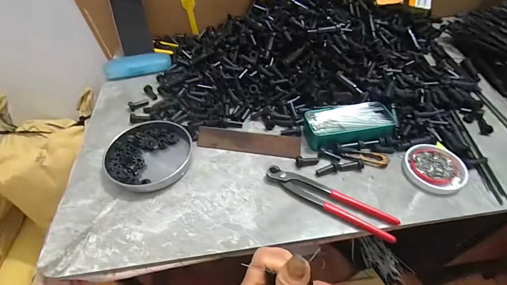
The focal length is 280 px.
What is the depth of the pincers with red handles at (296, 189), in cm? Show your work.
Endpoints: (266, 175), (395, 237)
Physical size: about 21.0 cm
Apparent size = sqrt((395 - 266)^2 + (237 - 175)^2) = 143 px
Depth = focal length * physical size / apparent size = 280 * 21.0 / 143 = 41.1 cm
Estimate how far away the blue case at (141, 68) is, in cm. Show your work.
Endpoints: (102, 71), (171, 61)
Physical size: about 16.3 cm
Apparent size = sqrt((171 - 102)^2 + (71 - 61)^2) = 70 px
Depth = focal length * physical size / apparent size = 280 * 16.3 / 70 = 65.2 cm
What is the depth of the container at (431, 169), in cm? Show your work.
Endpoints: (402, 169), (468, 169)
Physical size: about 10.4 cm
Apparent size = 468 - 402 = 66 px
Depth = focal length * physical size / apparent size = 280 * 10.4 / 66 = 44.1 cm
